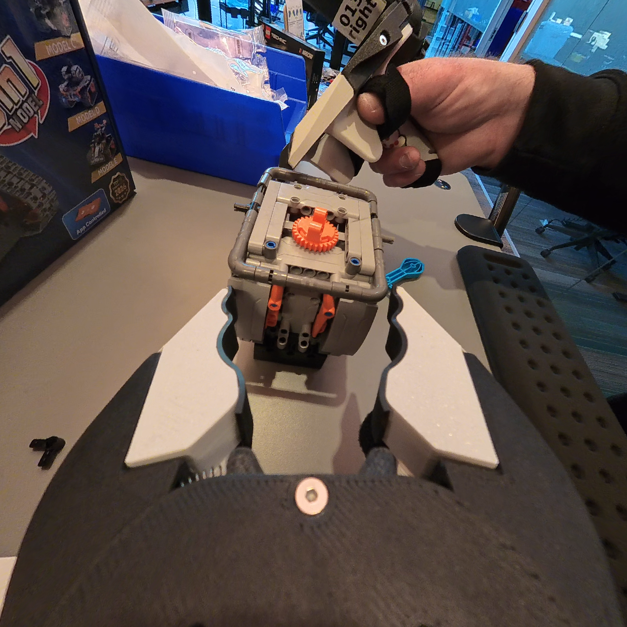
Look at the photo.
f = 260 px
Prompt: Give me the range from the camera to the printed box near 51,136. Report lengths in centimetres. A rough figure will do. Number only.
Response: 19

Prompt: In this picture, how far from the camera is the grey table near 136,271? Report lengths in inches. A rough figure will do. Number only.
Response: 10

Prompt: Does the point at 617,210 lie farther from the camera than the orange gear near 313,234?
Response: yes

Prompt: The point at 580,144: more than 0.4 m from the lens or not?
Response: no

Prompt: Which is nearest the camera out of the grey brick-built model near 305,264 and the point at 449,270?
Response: grey brick-built model near 305,264

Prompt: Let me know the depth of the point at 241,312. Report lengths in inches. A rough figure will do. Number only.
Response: 6

